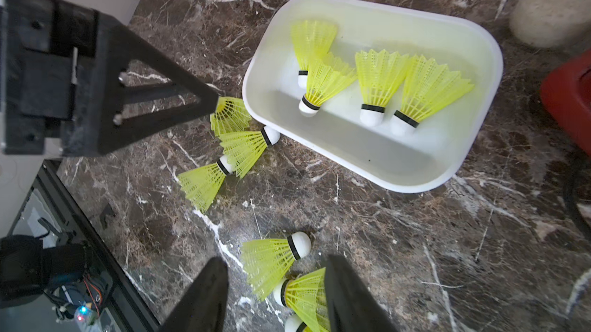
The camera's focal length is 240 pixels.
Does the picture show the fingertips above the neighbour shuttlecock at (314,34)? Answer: No
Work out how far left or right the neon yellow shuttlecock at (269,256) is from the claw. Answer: Left by 0.010 metres
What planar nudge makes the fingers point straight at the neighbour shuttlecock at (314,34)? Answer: Right by 0.044 metres; up by 0.059 metres
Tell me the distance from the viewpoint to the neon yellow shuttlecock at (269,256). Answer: 0.270 metres
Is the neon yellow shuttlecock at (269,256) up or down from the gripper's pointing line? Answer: Down
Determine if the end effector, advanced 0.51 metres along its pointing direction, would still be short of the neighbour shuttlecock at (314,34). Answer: No
